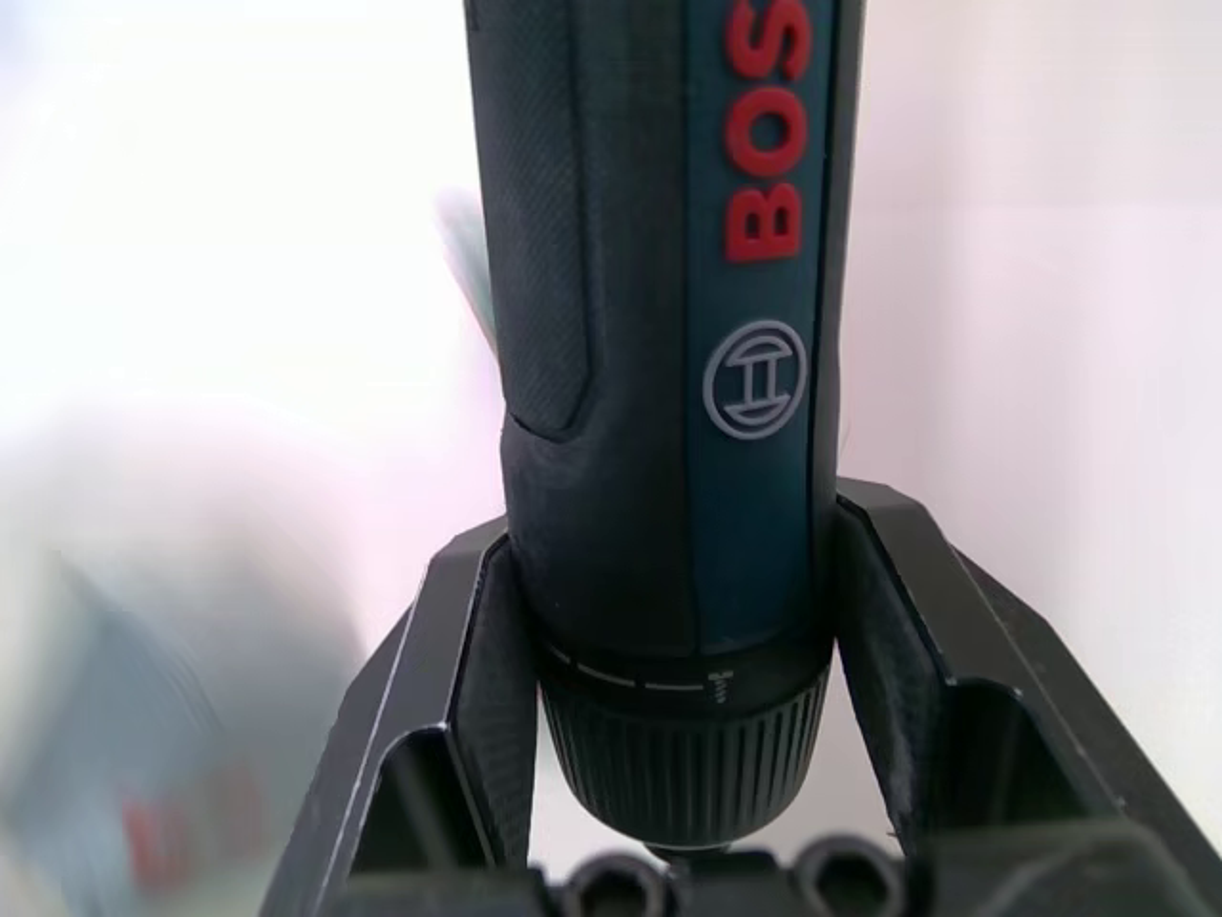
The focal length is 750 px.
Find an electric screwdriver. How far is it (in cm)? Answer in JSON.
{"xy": [663, 138], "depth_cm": 5.6}
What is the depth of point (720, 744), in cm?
8.0
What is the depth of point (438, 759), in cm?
6.1
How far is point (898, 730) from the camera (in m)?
0.067
